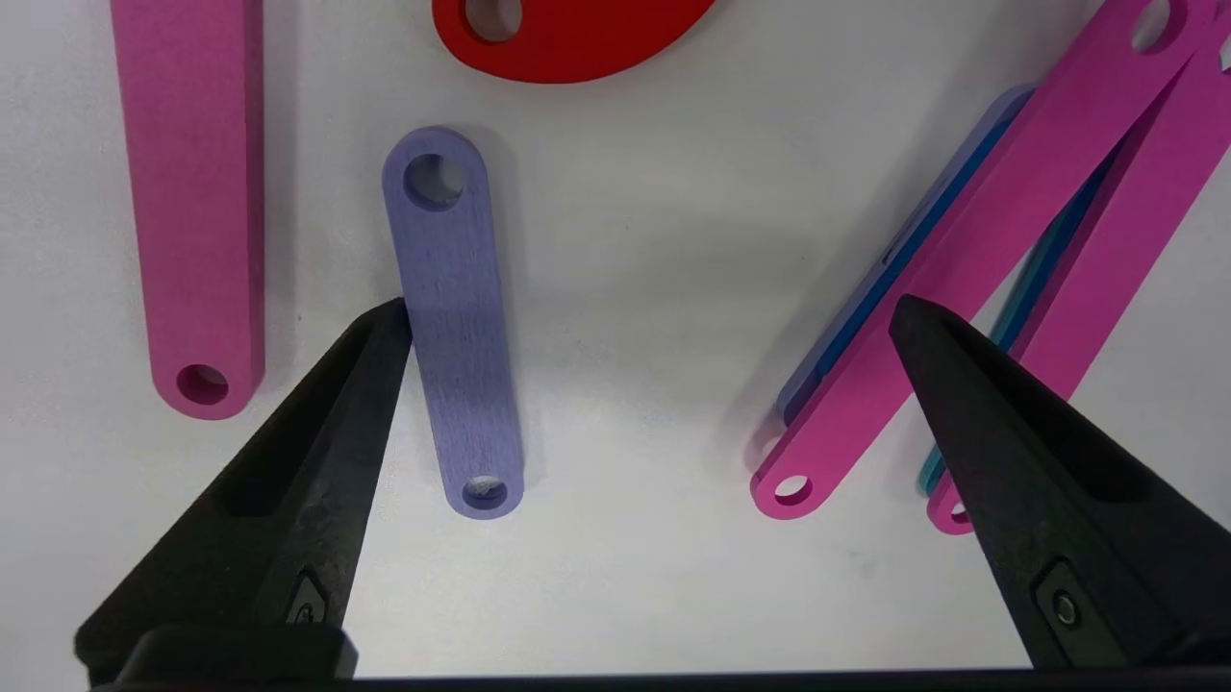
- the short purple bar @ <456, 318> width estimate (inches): 0.7
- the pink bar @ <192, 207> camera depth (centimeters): 10.3
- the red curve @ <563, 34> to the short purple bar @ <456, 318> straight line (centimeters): 5.4
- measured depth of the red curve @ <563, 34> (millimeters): 99
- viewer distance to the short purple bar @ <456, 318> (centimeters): 12.0
